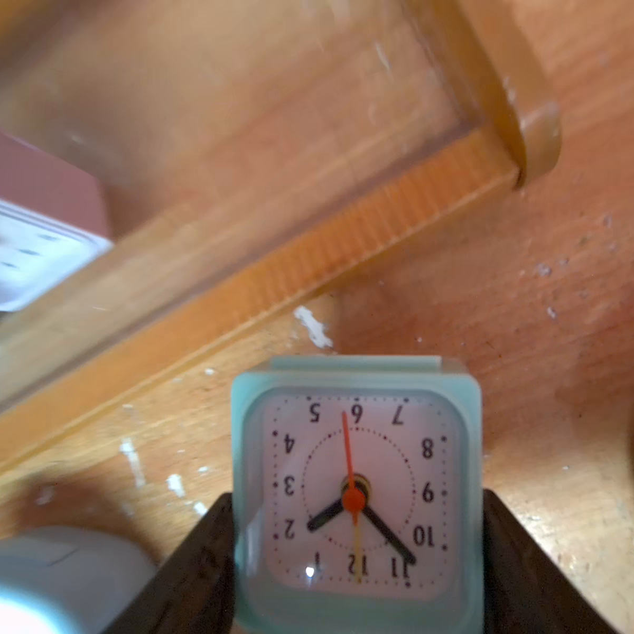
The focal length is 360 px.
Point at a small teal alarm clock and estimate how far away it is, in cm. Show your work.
Position in the image: (351, 569)
Endpoints: (233, 496), (481, 494)
Apparent size = √((481 − 233)² + (496 − 494)²) = 248 px
Physical size ≈ 5.4 cm
Depth = focal length × physical size ÷ apparent size = 360 × 5.4 ÷ 248 = 7.8 cm
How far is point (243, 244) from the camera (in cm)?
15.5
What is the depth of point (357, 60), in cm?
14.8
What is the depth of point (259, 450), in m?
0.08
